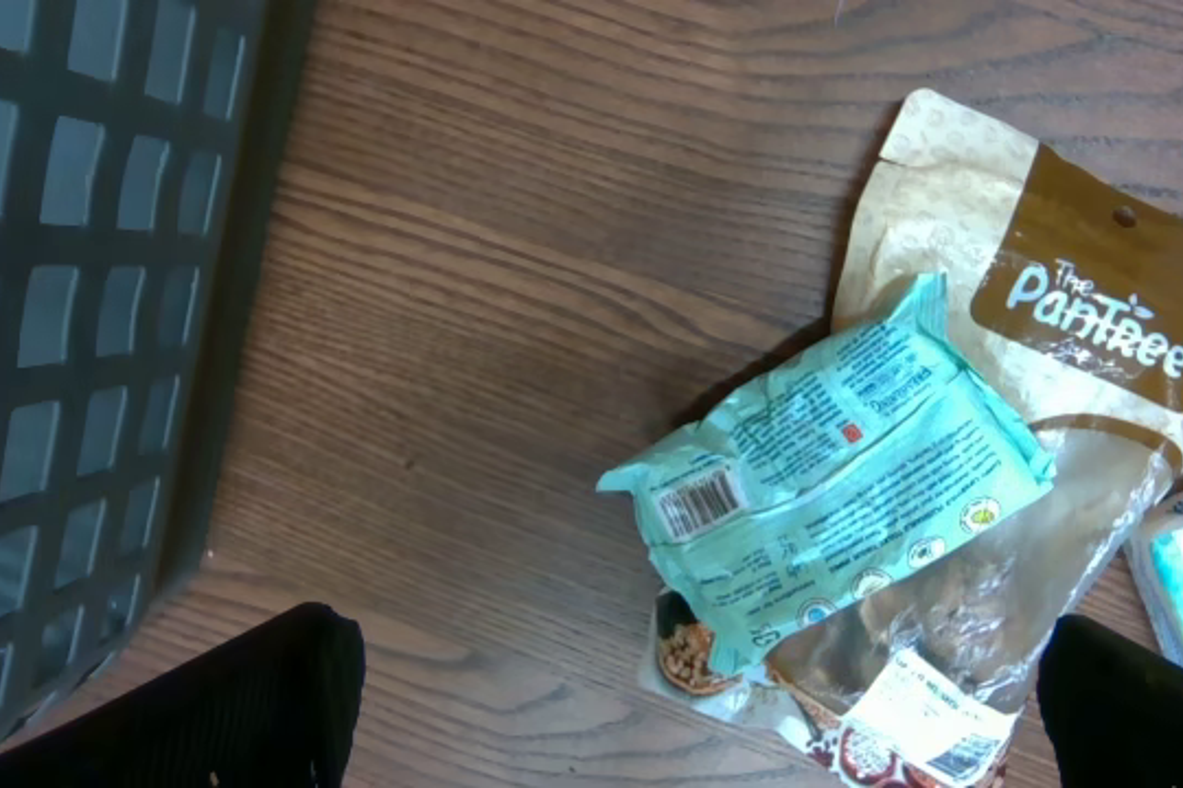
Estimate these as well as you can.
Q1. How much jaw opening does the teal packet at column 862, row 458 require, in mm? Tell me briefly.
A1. To grasp the teal packet at column 862, row 458, the gripper must open about 74mm.

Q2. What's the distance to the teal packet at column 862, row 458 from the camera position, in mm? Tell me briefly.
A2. In camera coordinates, the teal packet at column 862, row 458 has a depth of 214mm.

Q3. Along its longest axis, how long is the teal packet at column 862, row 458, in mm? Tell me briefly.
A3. At its longest, the teal packet at column 862, row 458 measures roughly 116mm.

